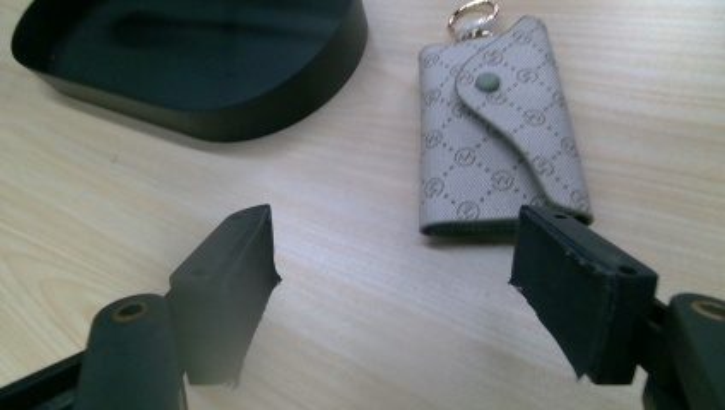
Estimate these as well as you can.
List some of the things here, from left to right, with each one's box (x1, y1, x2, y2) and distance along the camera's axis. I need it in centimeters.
black tray: [12, 0, 368, 142]; 25.2 cm
gray patterned key pouch: [419, 17, 592, 236]; 15.5 cm

